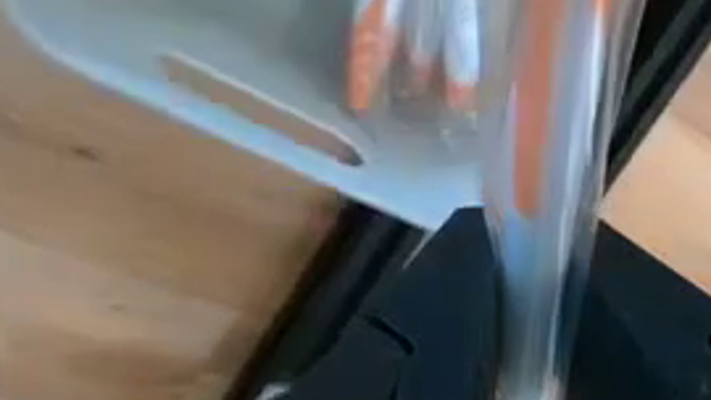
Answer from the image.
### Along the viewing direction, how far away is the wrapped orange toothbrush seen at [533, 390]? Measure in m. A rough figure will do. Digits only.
0.09

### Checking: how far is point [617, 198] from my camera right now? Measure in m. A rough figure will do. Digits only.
0.33

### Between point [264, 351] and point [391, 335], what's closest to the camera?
point [391, 335]

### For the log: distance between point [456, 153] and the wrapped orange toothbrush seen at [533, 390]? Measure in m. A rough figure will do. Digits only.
0.13

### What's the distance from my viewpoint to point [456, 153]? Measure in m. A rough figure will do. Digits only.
0.22

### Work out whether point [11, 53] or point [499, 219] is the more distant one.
point [11, 53]

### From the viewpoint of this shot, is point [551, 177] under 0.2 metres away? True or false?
true

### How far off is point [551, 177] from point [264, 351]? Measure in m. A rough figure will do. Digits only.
0.24

